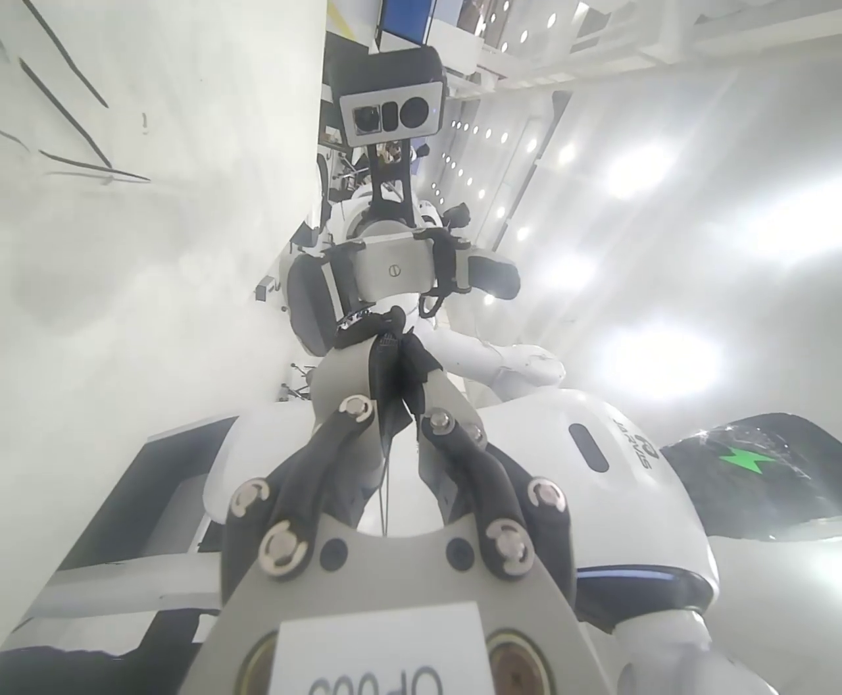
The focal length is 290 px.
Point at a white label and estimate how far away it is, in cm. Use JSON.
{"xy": [431, 650], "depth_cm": 4.5}
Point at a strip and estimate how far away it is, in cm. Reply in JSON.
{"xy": [68, 61], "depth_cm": 13.2}
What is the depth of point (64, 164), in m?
0.138
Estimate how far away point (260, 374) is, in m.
2.742
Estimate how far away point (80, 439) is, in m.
0.174
